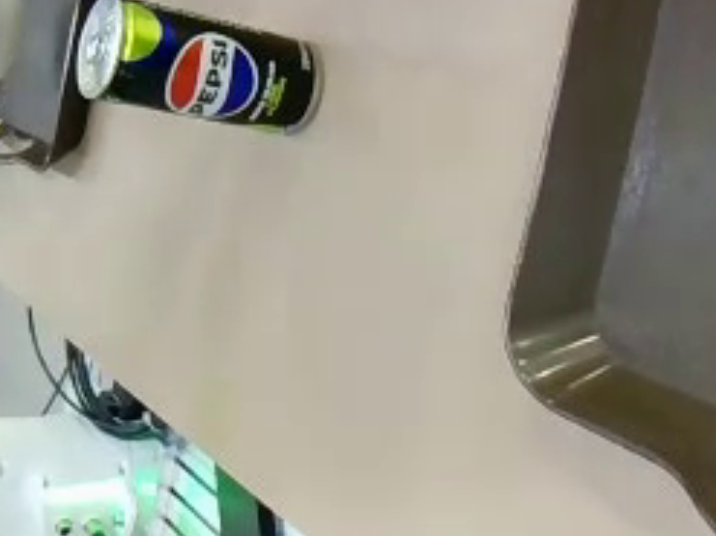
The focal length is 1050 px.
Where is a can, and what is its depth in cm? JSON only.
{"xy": [143, 53], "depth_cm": 47.5}
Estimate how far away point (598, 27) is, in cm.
34.9
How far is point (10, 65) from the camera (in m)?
0.905
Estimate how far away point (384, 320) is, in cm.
47.6
